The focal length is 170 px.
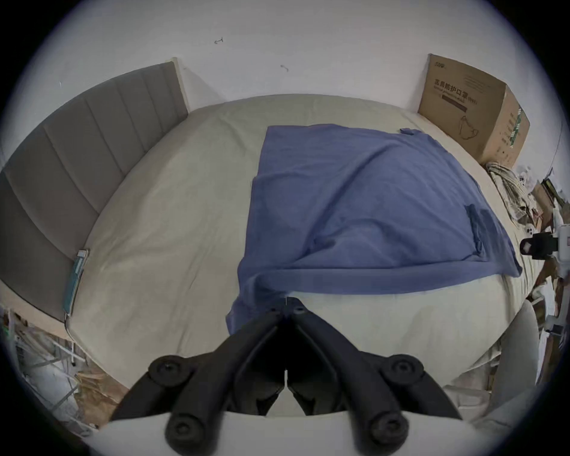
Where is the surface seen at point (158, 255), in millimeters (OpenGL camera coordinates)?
(-189, -40, -209)

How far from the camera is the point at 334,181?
0.27 meters

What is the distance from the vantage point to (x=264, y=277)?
17.0 cm

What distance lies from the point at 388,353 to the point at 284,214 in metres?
0.21

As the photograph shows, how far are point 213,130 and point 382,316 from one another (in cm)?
62.8

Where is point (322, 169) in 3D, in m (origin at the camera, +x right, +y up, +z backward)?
(0.068, 0.107, -0.295)

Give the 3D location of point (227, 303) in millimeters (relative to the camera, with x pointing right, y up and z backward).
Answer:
(-63, -83, -170)

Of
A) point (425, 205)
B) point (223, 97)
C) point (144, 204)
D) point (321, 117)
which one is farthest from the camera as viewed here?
point (223, 97)

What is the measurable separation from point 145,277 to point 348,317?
273 mm

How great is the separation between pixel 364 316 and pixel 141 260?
12.45 inches

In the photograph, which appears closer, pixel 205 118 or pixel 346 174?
pixel 346 174

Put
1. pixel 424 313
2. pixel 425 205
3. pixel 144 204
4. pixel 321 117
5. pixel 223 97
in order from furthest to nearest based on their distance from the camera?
pixel 223 97 → pixel 321 117 → pixel 144 204 → pixel 425 205 → pixel 424 313

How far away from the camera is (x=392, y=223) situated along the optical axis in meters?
0.21

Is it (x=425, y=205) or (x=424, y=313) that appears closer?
(x=424, y=313)

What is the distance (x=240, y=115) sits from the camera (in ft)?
1.78

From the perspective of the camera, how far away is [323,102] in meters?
0.63

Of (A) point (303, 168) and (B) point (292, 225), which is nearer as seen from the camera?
(B) point (292, 225)

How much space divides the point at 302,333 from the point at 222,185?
0.907 feet

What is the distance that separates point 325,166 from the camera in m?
0.30

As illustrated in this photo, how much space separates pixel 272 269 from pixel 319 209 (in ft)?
0.35

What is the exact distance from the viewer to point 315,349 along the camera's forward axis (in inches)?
2.43

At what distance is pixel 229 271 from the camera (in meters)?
0.19

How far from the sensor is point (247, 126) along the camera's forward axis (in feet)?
1.50
